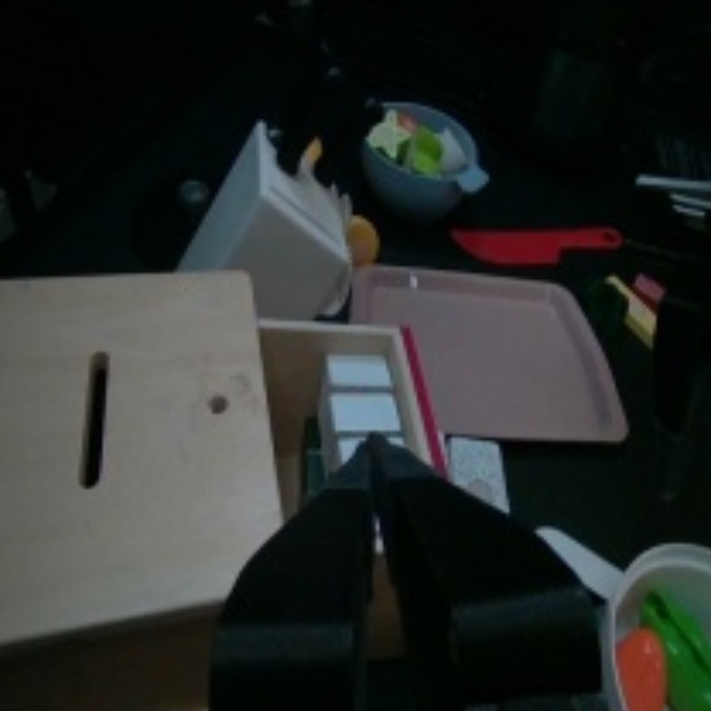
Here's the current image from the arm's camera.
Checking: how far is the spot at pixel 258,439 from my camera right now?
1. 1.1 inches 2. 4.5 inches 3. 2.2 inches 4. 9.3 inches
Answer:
4
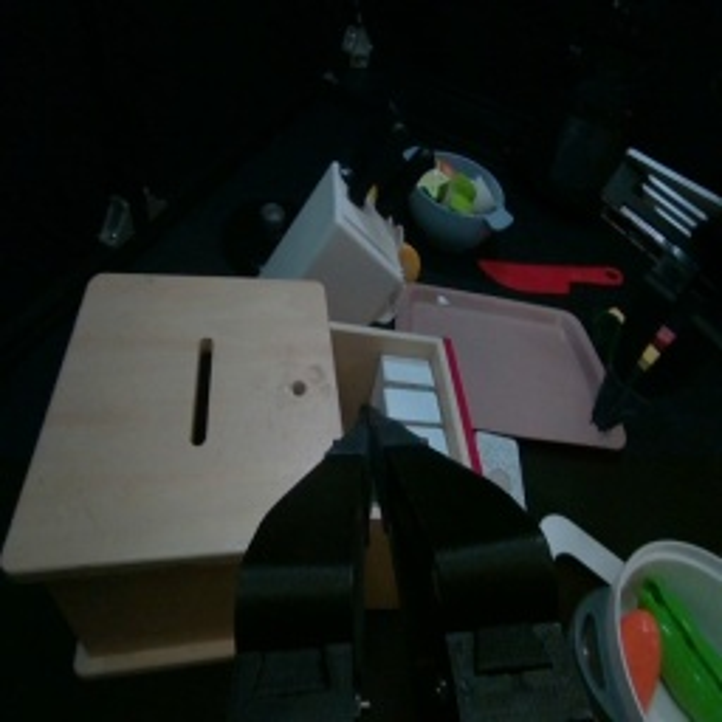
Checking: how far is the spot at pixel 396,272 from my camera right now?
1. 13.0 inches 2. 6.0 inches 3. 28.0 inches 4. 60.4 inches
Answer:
1
